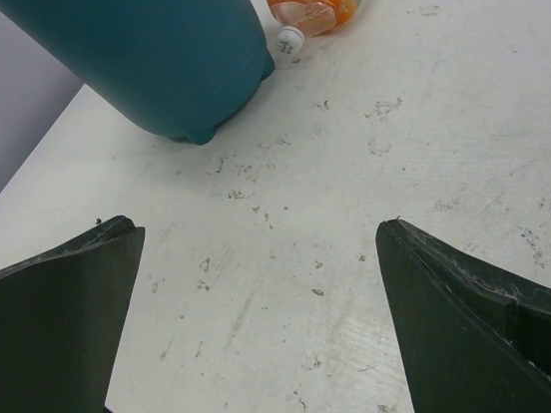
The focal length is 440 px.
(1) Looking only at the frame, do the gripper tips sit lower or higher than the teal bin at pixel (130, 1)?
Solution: lower
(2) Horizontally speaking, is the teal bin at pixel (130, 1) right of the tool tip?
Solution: no
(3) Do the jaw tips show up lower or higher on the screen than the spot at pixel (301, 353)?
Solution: higher
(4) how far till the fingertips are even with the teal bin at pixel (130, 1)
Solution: 0.270 metres
